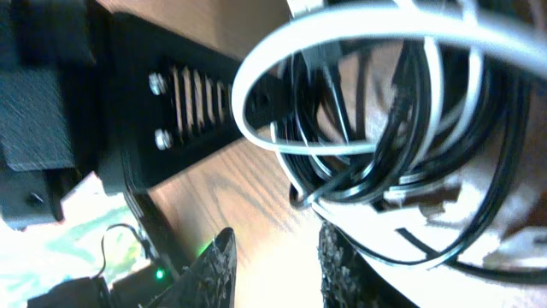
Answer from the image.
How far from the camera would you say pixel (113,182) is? 10.1 cm
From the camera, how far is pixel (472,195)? 9.7 cm
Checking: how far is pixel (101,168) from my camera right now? 9.9 cm
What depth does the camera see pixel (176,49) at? 10.1 cm
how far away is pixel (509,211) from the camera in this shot 9.0 cm
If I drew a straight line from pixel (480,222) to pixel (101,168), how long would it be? 13.6 cm
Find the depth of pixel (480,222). 9.6 cm
